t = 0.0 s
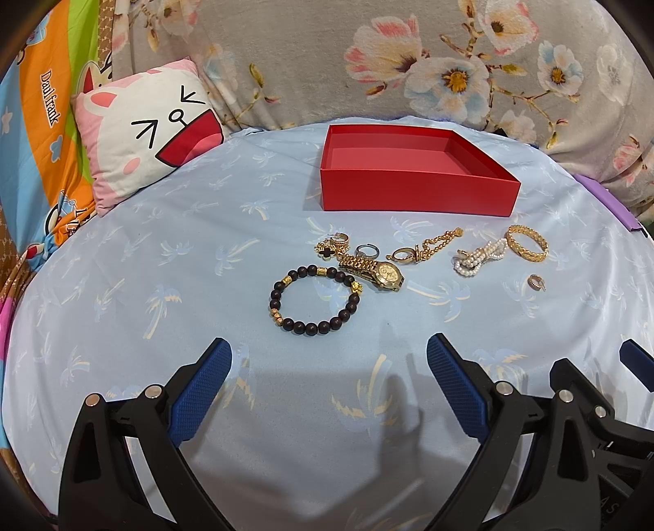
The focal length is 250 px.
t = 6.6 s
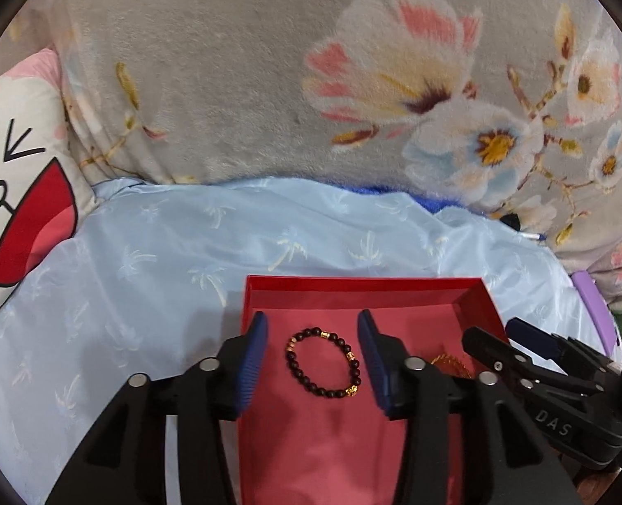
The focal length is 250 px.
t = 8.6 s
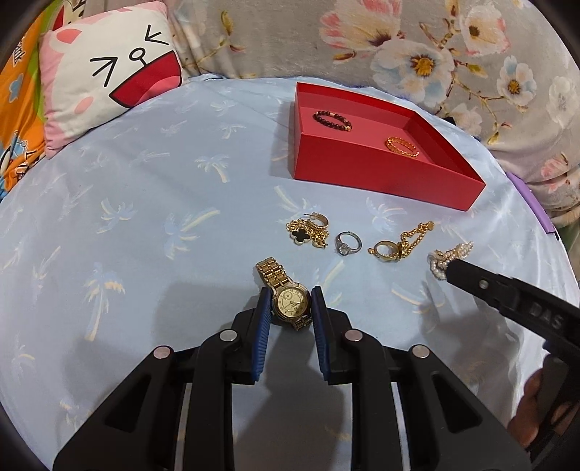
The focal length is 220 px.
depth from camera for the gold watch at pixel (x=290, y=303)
115 mm
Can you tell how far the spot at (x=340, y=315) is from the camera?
92 mm
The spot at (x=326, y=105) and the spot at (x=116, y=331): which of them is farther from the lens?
the spot at (x=326, y=105)
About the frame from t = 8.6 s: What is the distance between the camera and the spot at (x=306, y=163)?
195 mm
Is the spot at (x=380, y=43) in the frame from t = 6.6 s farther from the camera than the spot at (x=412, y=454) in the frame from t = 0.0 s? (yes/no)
yes
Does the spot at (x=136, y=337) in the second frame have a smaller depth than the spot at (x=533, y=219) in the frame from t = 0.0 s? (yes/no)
yes
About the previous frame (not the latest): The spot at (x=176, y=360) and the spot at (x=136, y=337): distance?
44 mm
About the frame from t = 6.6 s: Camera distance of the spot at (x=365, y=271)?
257 mm
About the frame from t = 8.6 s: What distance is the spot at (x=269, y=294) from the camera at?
111 mm
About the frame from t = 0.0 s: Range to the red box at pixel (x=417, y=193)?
248 mm
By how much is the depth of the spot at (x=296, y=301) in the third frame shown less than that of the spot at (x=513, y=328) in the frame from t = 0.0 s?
29 mm
